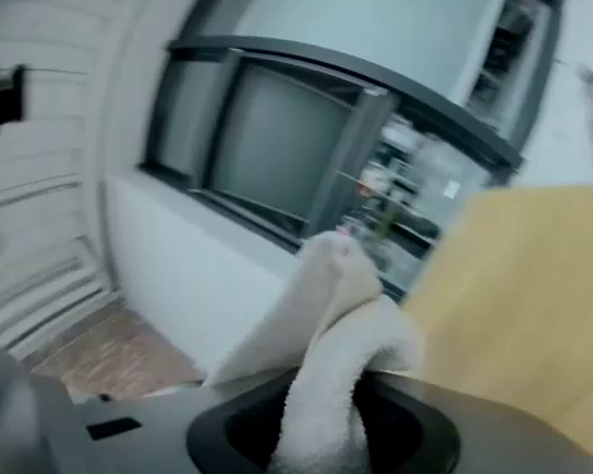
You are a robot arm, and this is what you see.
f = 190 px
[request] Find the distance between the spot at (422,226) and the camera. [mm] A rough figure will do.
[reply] around 1733 millimeters
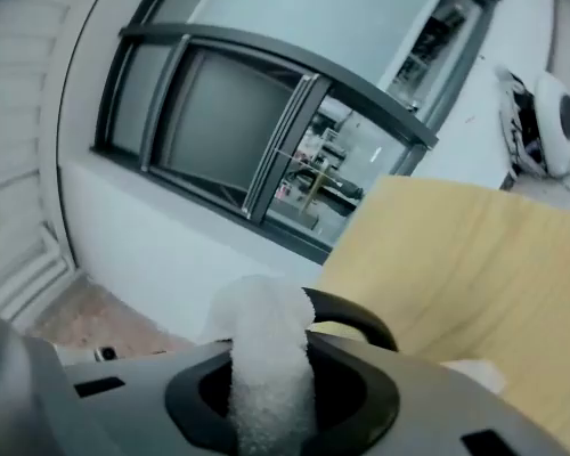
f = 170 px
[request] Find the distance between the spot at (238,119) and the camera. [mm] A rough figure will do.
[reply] around 1004 millimeters
